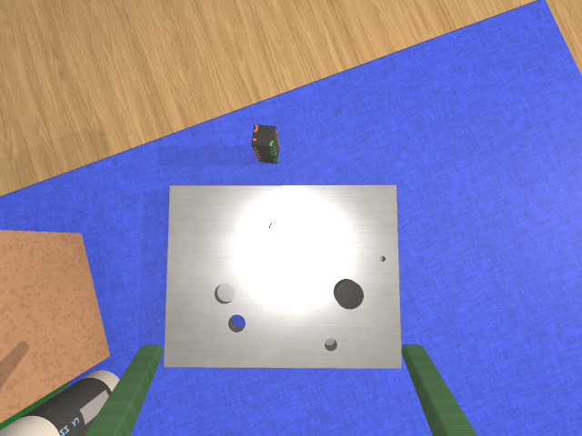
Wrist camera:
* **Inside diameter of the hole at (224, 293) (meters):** 0.02
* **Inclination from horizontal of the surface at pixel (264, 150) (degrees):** 89
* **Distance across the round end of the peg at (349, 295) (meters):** 0.02
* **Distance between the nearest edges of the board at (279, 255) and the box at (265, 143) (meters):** 0.02
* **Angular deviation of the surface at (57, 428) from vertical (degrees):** 1
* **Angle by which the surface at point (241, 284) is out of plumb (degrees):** 90
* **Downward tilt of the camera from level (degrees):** 85
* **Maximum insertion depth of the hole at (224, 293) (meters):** 0.01
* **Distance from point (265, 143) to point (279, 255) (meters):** 0.10
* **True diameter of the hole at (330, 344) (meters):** 0.01
